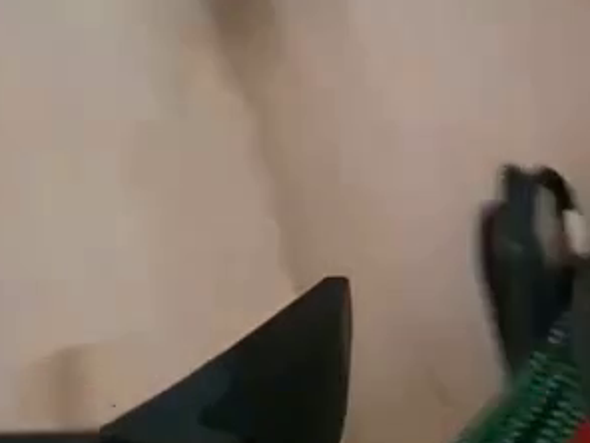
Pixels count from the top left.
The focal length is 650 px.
A straight line from the surface at (196, 208) to the surface at (232, 22) would be 0.06 m long.
The surface at (567, 34) and the surface at (66, 408) sit about 0.19 m from each other.
Taking depth into account, the surface at (176, 42) and the surface at (459, 126) are 0.10 m apart.
The distance between the lens and the surface at (232, 22) is 0.22 m.
From where the picture was taken, the surface at (567, 34) is about 0.20 m away.
From the lens, the surface at (66, 408) is about 0.21 m away.
